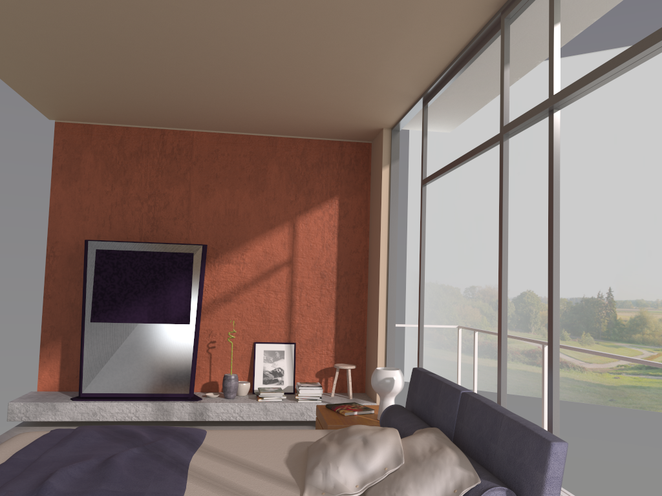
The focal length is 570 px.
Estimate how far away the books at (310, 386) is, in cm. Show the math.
Edge pixels: (296, 385), (322, 386)
Real size ≈ 27.0 cm
Size in pixels = √((322 - 296)² + (386 - 385)²) = 26 px
Distance from the camera = focal length · real size / size in pixels = 570 · 27.0 / 26 = 591.9 cm
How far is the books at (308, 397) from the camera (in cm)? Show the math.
Edge pixels: (295, 397), (322, 398)
Real size ≈ 27.8 cm
Size in pixels = √((322 - 295)² + (398 - 397)²) = 27 px
Distance from the camera = focal length · real size / size in pixels = 570 · 27.8 / 27 = 586.9 cm
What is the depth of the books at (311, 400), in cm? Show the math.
Edge pixels: (297, 400), (321, 401)
Real size ≈ 25.6 cm
Size in pixels = √((321 - 297)² + (401 - 400)²) = 24 px
Distance from the camera = focal length · real size / size in pixels = 570 · 25.6 / 24 = 608.0 cm
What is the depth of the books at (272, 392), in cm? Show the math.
Edge pixels: (258, 391), (283, 392)
Real size ≈ 26.4 cm
Size in pixels = √((283 - 258)² + (392 - 391)²) = 25 px
Distance from the camera = focal length · real size / size in pixels = 570 · 26.4 / 25 = 601.9 cm
